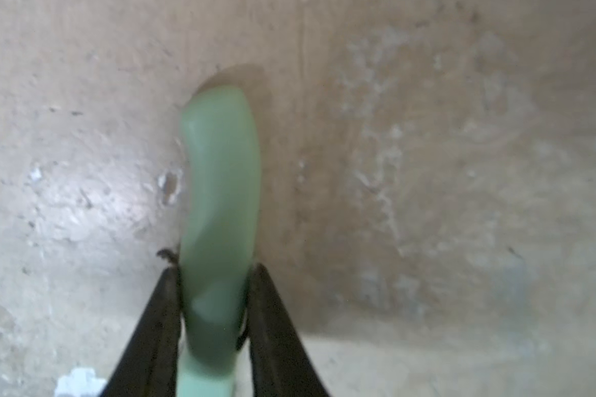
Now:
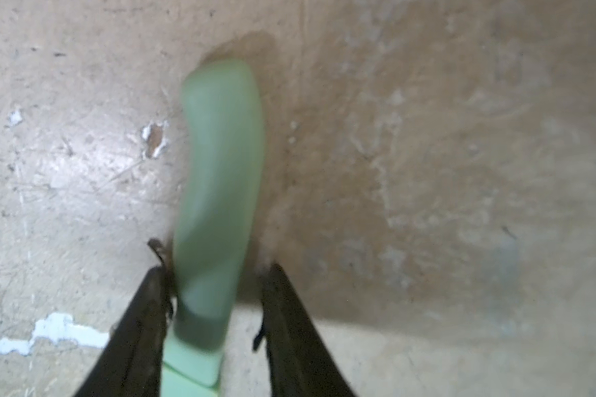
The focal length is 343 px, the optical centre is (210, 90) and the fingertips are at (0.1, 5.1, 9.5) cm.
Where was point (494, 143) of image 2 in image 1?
[491, 168]
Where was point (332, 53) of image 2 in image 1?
[332, 95]
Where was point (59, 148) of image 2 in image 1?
[78, 202]
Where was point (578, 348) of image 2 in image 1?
out of view
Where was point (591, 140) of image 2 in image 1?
[580, 160]
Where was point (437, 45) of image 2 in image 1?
[427, 82]
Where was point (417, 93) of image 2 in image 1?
[414, 127]
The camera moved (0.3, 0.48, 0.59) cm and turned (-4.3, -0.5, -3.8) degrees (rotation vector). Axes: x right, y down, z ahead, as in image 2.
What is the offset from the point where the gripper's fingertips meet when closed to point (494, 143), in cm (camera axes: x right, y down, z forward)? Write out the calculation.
Same point in image 1: (491, 168)
Lens distortion: small, but non-square pixels can throw off triangulation
Depth ≈ 8.0 cm
Right of the camera ≈ 6.7 cm
Down from the camera ≈ 1.1 cm
From the fingertips = (right, down, depth) - fingertips = (6.7, 1.1, 8.0) - (0.1, 5.1, 9.5) = (6.6, -4.0, -1.5) cm
Between the fingers? no
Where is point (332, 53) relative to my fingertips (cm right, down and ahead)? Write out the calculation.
Same point in image 1: (332, 95)
Lens distortion: small, but non-square pixels can throw off triangulation
Depth ≈ 7.9 cm
Right of the camera = (x - centre x) · depth / focal length = (332 - 210) · 7.9 / 343 = 2.8 cm
Down from the camera = (y - centre y) · depth / focal length = (53 - 90) · 7.9 / 343 = -0.9 cm
From the fingertips = (right, down, depth) - fingertips = (2.8, -0.9, 7.9) - (0.1, 5.1, 9.5) = (2.7, -6.0, -1.6) cm
Between the fingers? no
